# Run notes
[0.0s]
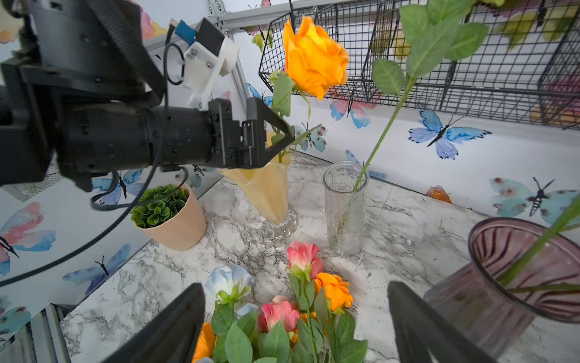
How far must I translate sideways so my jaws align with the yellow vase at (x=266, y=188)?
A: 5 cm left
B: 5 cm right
A: 5 cm left

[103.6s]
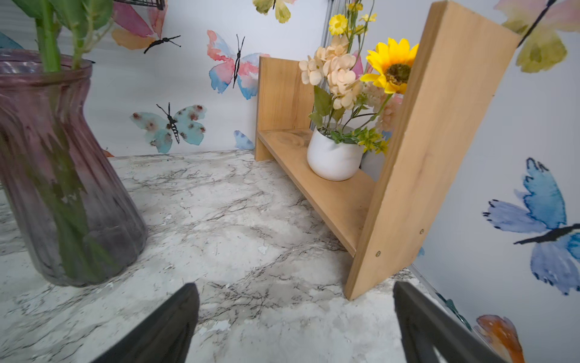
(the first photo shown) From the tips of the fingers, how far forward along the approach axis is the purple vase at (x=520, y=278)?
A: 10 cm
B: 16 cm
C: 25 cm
A: 10 cm

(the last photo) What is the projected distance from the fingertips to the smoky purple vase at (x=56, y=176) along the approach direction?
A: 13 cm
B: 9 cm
B: 9 cm

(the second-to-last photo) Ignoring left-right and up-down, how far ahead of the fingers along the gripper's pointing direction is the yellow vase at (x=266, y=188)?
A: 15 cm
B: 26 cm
B: 26 cm

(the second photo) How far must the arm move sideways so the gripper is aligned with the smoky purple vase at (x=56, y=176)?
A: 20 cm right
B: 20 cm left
B: 20 cm left

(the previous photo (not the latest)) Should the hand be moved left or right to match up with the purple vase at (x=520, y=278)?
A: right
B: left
A: right

